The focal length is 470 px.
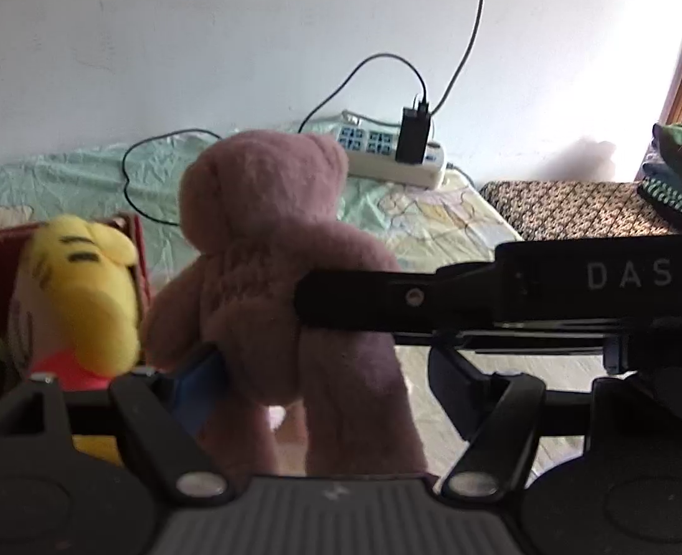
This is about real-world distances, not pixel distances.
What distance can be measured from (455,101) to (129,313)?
0.733m

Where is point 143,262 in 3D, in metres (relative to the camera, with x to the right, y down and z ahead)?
(-0.114, -0.007, 0.251)

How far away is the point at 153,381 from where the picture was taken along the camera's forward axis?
0.325 feet

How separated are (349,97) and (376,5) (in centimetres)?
15.8

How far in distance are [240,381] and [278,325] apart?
0.075 feet

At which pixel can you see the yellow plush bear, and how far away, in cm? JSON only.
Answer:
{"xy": [83, 290], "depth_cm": 18.9}

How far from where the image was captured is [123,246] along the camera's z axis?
9.15 inches

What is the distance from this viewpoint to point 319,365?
0.115 meters

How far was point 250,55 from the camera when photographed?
0.601 metres

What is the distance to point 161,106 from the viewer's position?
0.599 m

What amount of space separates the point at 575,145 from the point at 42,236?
1089 millimetres

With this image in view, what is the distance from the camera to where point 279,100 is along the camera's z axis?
2.188 feet

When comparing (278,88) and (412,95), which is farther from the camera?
(412,95)

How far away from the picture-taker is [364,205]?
1.810ft

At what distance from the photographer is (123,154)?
582 mm

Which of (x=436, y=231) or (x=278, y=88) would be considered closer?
(x=436, y=231)

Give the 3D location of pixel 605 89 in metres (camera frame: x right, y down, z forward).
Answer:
(0.629, -0.429, 0.895)

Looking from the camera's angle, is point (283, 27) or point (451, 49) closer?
point (283, 27)
